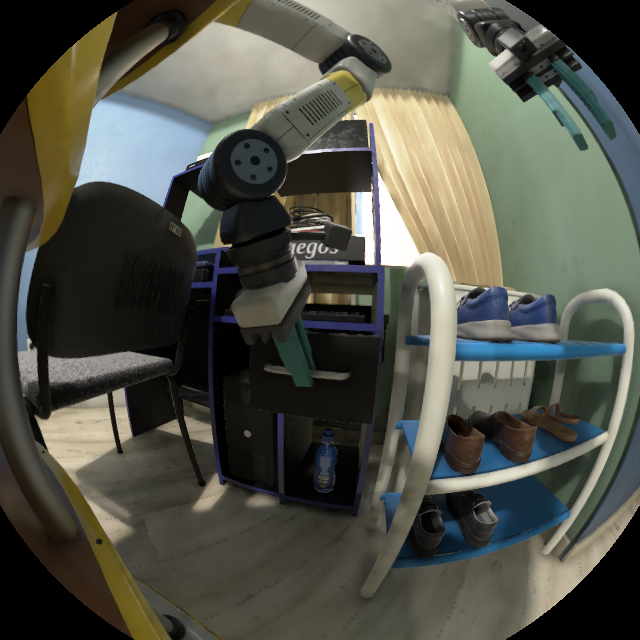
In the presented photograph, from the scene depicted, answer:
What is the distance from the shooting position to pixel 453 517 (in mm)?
292

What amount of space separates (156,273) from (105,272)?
0.12 meters

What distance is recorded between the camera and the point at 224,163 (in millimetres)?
135

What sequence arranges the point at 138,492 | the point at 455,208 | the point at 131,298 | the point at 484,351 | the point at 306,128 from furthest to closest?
the point at 455,208, the point at 138,492, the point at 131,298, the point at 484,351, the point at 306,128

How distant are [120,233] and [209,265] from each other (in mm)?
423

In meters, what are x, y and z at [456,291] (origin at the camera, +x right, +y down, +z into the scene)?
(0.354, -0.074, 0.501)

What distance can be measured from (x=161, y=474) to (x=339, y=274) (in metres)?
0.94

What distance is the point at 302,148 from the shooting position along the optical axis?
180 mm

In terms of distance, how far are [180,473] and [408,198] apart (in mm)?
1538

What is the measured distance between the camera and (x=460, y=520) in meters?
0.27

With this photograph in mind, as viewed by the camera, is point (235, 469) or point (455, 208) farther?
point (455, 208)

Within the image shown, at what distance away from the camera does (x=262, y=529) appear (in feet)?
1.37

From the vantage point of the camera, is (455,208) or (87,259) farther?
(455,208)

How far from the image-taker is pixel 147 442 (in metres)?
0.70

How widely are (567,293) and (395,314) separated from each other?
749mm

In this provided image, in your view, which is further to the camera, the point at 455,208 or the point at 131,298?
the point at 455,208

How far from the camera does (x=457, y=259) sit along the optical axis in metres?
0.87

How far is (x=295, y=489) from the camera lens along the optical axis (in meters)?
0.58

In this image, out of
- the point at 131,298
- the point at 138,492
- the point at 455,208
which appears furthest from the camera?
the point at 455,208

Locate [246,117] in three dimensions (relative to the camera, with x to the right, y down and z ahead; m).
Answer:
(-0.613, -1.689, 1.240)

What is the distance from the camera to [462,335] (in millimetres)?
285

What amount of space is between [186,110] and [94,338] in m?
2.19

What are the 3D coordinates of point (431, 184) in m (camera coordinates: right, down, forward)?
(0.571, -0.694, 0.895)
